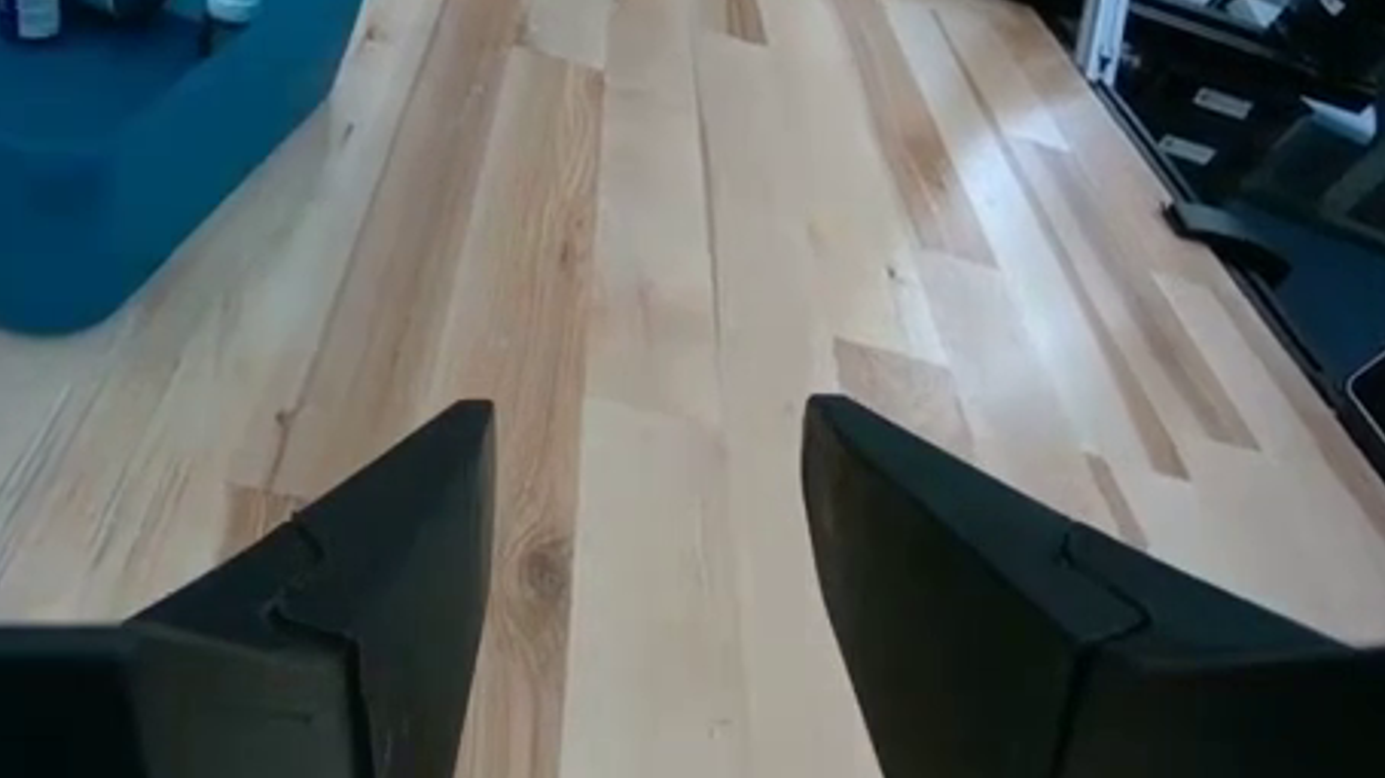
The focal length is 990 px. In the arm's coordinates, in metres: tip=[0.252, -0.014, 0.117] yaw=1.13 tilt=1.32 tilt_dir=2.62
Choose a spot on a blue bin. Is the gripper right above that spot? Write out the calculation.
Blue bin: at (1, 175)
Spot straight below the gripper: below the picture
Gap right in the picture ≈ -0.118 m
Gap up in the picture ≈ 0.102 m
Picture right, in the arm's axes = (cos(yaw), sin(yaw)) = (cos(1.13), sin(1.13)) = (0.427, 0.904)
Picture up, in the arm's axes = (-sin(yaw), cos(yaw)) = (-0.904, 0.427)
Move = gap right · picture right + gap up · picture up = -0.118 · (0.427, 0.904) + 0.102 · (-0.904, 0.427) = (-0.143, -0.063) m
New position = tip + move = (0.252, -0.014) + (-0.143, -0.063) = (0.109, -0.077) m
Length of the move = √((-0.143)² + (-0.063)²) = 0.156 m
Lined up (within 0.02 m)? 0.156 ≥ 0.02, so no
